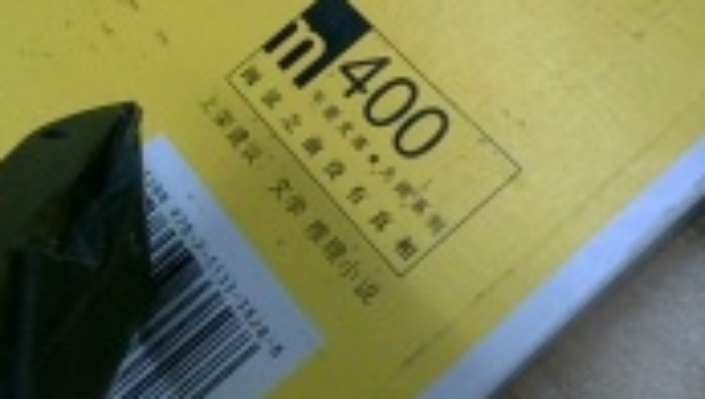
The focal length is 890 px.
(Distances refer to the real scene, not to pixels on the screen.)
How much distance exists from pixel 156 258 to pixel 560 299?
43 mm

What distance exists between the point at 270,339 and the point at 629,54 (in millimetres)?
48

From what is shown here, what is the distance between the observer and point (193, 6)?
0.108m

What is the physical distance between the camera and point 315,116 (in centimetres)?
9.9

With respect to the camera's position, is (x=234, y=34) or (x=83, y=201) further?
(x=234, y=34)

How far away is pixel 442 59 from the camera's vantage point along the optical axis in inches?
3.81

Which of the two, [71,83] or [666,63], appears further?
[71,83]

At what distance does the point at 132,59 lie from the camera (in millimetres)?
109

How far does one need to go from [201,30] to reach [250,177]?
0.021 meters

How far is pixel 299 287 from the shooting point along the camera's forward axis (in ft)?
0.306

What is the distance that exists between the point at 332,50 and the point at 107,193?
3.1 cm

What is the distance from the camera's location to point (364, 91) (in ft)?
0.321

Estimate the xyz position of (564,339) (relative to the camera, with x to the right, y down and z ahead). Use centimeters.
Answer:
(2.5, 1.7, 10.8)

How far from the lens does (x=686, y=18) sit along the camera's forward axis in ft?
0.300

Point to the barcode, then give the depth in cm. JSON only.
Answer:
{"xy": [201, 356], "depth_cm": 9.4}

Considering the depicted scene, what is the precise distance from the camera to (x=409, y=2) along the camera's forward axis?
10.0 centimetres

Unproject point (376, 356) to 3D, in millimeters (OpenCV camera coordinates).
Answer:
(2, 15, 89)
